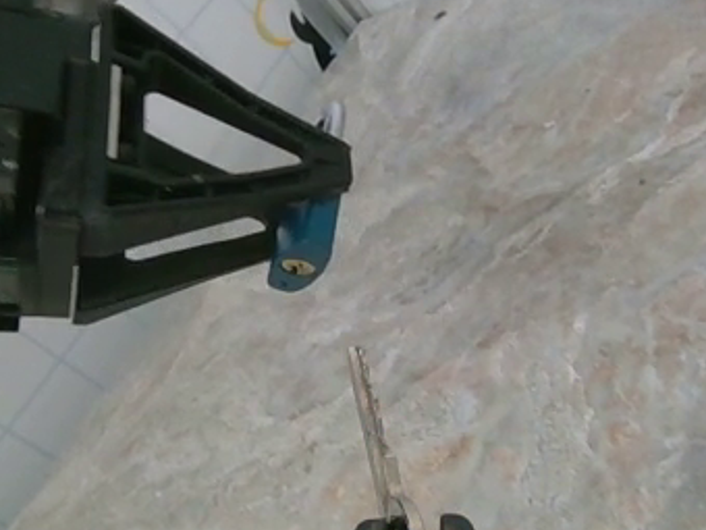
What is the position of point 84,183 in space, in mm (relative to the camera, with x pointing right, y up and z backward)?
(-64, 19, -197)

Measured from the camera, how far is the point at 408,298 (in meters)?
0.475

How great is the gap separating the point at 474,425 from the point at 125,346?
463 millimetres

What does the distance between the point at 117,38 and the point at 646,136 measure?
298 millimetres

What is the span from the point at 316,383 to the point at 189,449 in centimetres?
10.8

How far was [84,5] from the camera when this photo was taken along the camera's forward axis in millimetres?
249

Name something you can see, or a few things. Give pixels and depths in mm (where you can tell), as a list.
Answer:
- blue padlock (302, 242): 237 mm
- key (374, 429)

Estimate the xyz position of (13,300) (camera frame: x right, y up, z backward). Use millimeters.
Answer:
(-93, -10, -229)

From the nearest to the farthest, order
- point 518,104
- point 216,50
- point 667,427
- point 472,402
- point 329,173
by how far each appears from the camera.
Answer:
point 329,173, point 667,427, point 472,402, point 518,104, point 216,50

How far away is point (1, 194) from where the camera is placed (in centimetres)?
18.4

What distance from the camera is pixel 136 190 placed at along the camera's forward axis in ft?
0.678

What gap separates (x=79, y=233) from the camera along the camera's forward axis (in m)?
0.198

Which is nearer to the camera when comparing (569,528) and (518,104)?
(569,528)

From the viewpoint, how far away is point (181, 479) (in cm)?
51.5

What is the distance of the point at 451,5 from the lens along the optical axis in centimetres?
71.3

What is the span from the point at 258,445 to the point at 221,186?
0.292 meters

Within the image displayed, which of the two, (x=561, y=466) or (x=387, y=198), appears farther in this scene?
(x=387, y=198)

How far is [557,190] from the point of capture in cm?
44.3
